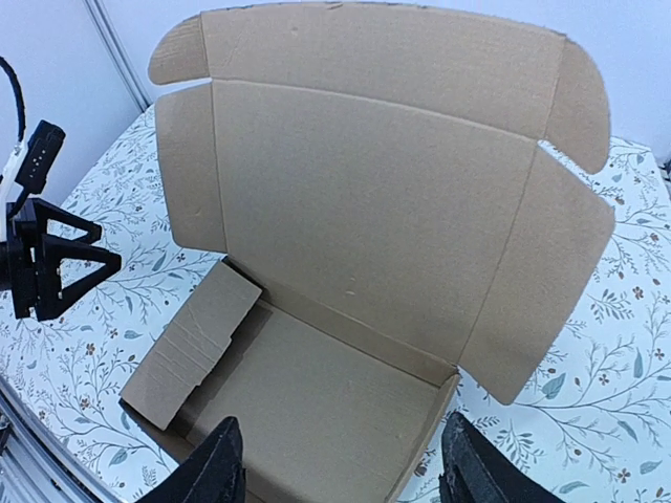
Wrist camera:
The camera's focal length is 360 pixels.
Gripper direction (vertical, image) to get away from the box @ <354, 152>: down.
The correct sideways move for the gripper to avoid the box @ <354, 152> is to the left.
